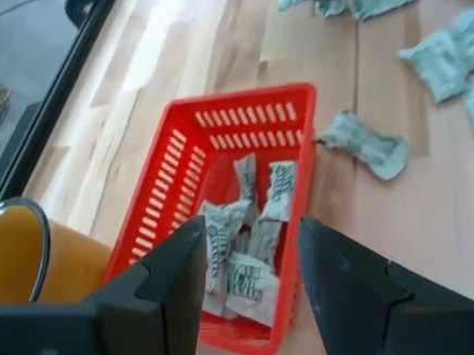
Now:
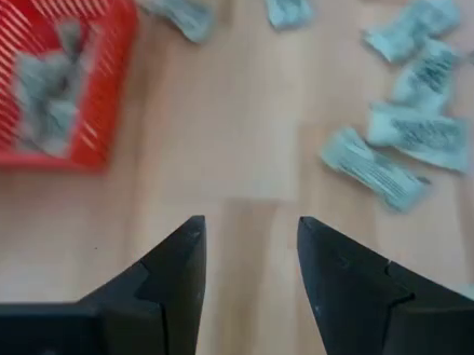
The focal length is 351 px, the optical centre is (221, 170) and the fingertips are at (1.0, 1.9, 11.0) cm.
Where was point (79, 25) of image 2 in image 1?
[254, 159]
